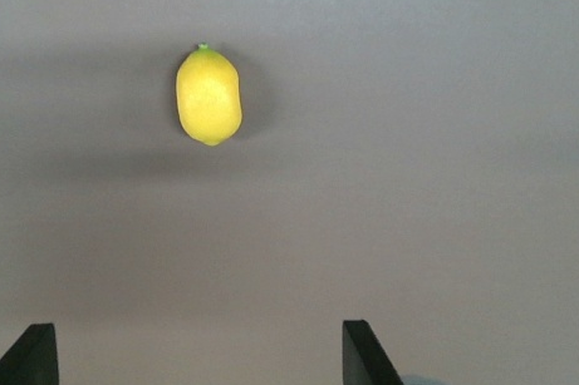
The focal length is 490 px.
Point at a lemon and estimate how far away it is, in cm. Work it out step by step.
Position in the image: (209, 95)
Edge pixels: (203, 44), (213, 145)
Size in the image = sqrt((213 - 203)^2 + (145 - 44)^2) = 101 px
Real size: about 9.2 cm
Depth = focal length * real size / size in the image = 490 * 9.2 / 101 = 44.6 cm
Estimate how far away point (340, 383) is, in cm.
57.2
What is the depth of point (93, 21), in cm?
46.1
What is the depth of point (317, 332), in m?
0.552
